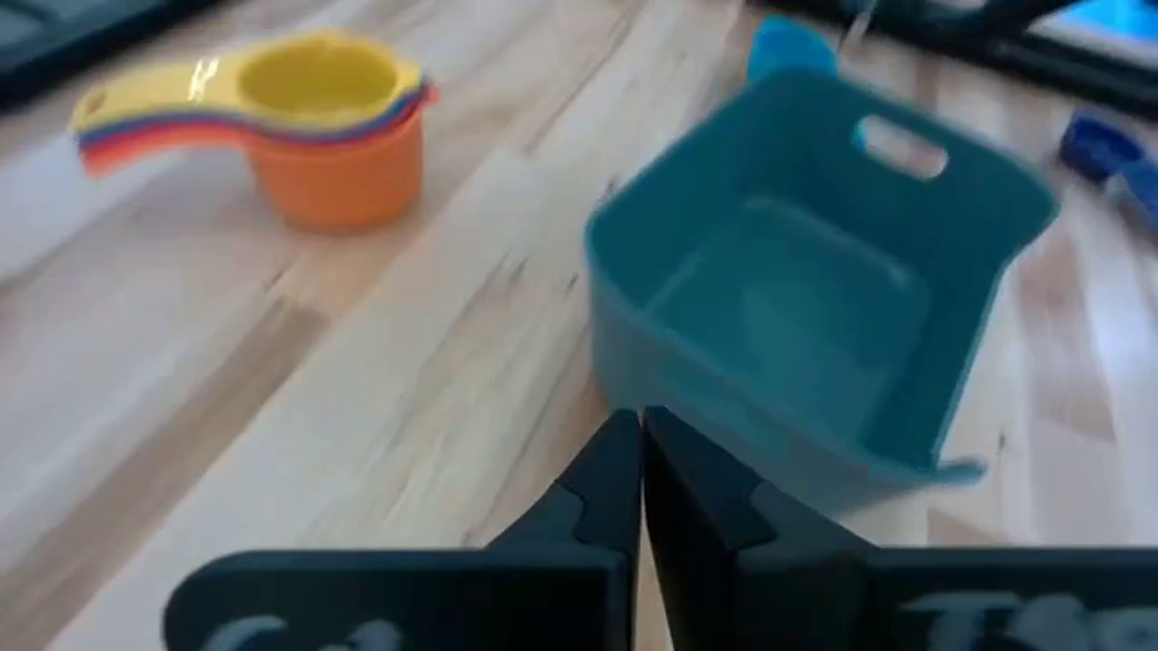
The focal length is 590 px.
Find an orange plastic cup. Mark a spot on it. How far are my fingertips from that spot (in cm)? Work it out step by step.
Where the fingertips would meet: pixel (639, 432), depth: about 11.0 cm
Orange plastic cup: pixel (339, 187), depth: about 26.2 cm
Ahead = object depth - fingertip depth = 26.2 - 11.0 = 15.2 cm
Right of the fingertips: about -12.0 cm
Down from the fingertips: about -8.3 cm
Straight-line distance = sqrt(ahead^2 + right^2 + down^2) = sqrt(15.2^2 + (-12.0)^2 + (-8.3)^2) = 21.1 cm
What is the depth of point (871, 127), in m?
0.425
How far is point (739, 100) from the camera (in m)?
0.280
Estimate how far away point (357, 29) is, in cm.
40.6
